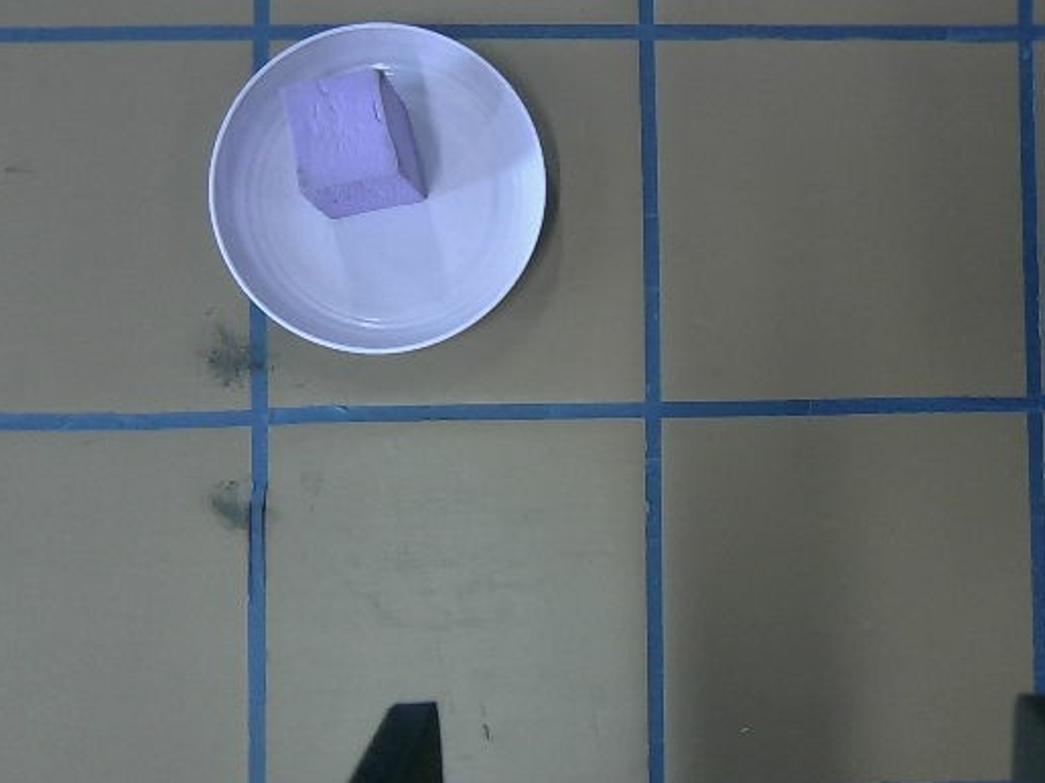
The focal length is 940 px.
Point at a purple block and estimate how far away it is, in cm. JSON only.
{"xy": [350, 126], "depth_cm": 52.1}
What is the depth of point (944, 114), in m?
0.60
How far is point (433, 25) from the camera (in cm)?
59.0
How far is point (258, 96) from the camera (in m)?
0.56
